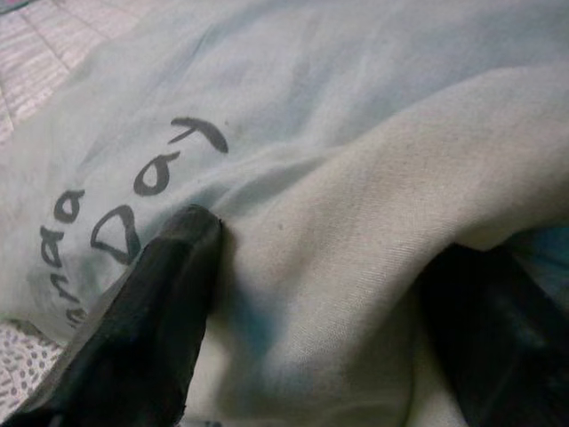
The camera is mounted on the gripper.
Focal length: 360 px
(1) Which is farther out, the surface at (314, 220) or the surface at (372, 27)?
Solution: The surface at (372, 27) is further.
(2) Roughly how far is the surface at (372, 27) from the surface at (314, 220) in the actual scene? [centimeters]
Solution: The distance is about 6.2 cm.
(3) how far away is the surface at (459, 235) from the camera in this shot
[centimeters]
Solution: Looks like 6.1 cm.
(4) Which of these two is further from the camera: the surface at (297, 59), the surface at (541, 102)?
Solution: I think the surface at (297, 59).
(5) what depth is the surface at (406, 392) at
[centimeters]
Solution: It's about 7.6 cm away.
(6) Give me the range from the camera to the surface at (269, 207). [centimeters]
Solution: About 9.2 cm.
